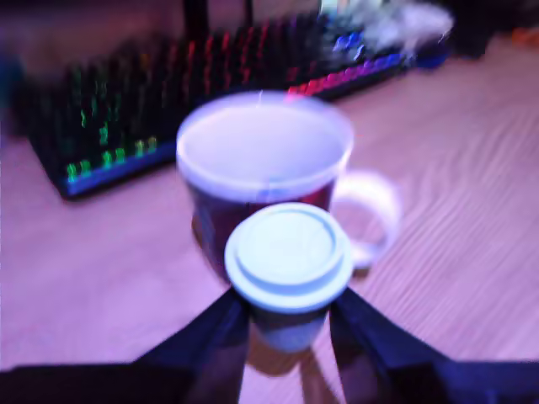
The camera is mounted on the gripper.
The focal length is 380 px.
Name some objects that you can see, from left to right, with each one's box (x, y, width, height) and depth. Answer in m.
black backlit keyboard: [13, 14, 395, 183], 0.282 m
white mug: [177, 91, 224, 183], 0.224 m

